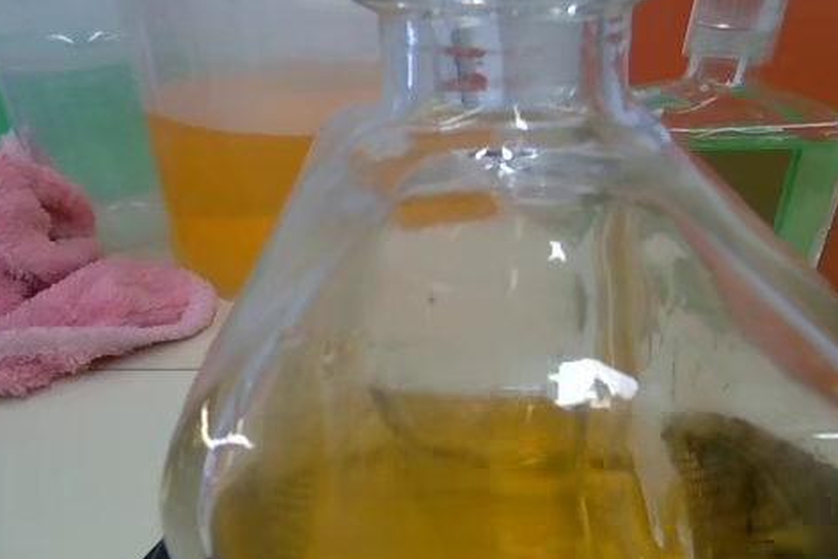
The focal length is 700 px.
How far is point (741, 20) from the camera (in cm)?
23.3
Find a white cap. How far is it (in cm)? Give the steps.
Pixel: (739, 11)
Opposite edges: (693, 13), (780, 22)
Size in pixels = √((780 - 693)² + (22 - 13)²) = 87 px
True size ≈ 3.0 cm
Distance = focal length · true size / size in pixels = 700 · 3.0 / 87 = 24.1 cm
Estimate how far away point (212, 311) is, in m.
0.293
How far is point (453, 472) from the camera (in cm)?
7.1
